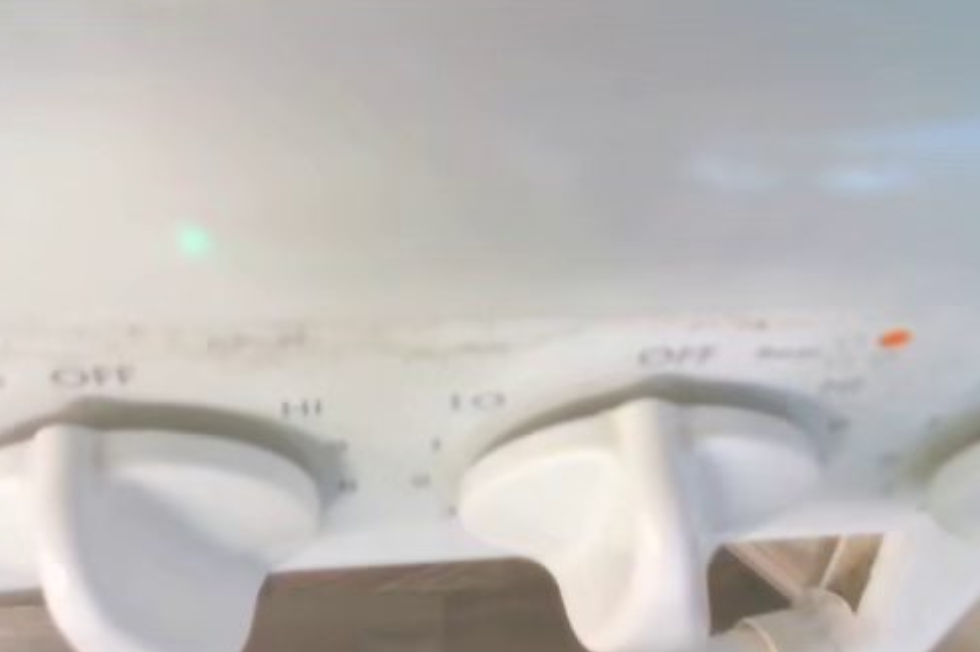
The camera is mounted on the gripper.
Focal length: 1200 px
the oven knob at pixel (151,534) grip opening (metres) = 0.03
the oven knob at pixel (151,534) distance from viewpoint (metres) = 0.15
